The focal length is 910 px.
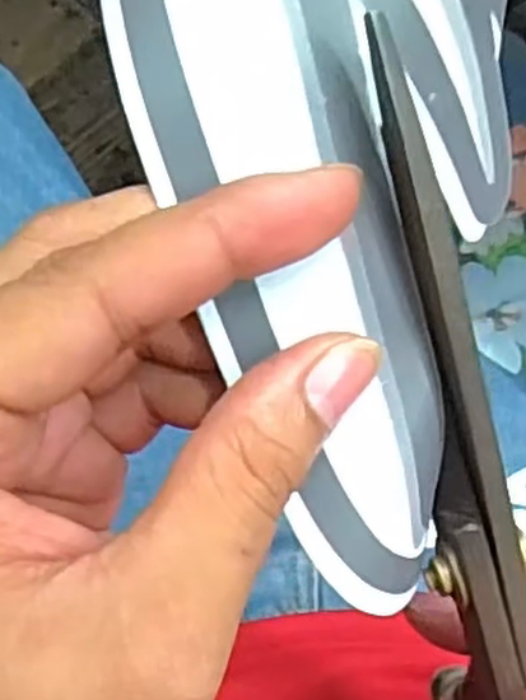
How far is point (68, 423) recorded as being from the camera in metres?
0.17

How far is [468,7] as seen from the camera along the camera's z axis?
0.16 metres

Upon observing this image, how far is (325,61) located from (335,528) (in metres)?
0.08

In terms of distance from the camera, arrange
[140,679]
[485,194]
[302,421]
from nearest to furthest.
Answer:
[140,679], [302,421], [485,194]

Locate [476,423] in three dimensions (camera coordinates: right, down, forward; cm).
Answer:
(3.8, 1.3, 16.0)

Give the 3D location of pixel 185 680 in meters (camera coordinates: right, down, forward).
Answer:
(-0.011, 0.048, 0.128)

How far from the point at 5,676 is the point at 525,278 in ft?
1.22

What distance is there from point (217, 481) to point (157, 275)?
0.108 feet

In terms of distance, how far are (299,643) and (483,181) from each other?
244mm

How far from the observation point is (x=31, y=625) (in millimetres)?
127

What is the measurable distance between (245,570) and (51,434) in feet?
0.15

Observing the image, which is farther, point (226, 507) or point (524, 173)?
point (524, 173)

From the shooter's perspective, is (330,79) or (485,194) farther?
(485,194)

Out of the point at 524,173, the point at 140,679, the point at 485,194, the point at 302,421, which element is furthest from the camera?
the point at 524,173

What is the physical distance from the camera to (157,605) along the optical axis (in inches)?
5.08

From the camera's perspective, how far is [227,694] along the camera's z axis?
0.34m

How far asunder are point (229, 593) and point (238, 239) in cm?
5.4

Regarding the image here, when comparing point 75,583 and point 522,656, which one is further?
point 522,656

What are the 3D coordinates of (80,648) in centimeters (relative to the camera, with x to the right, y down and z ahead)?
(-2.6, 4.3, 12.7)

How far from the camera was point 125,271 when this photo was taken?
5.43 inches

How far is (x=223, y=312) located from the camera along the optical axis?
159 millimetres

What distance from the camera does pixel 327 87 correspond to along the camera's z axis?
152mm

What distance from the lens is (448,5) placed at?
0.16 meters
